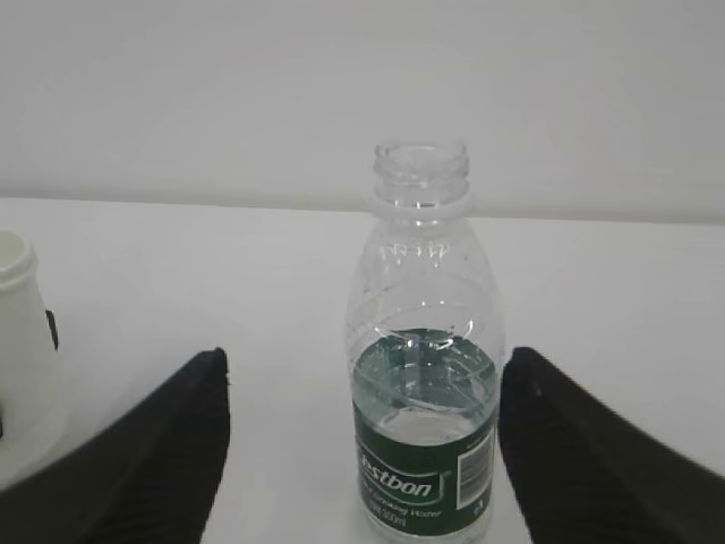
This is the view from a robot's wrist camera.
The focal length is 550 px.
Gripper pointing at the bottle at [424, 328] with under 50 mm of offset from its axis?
Yes
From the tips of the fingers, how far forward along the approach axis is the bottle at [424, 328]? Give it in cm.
5.7 cm
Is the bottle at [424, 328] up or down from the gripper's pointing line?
Down
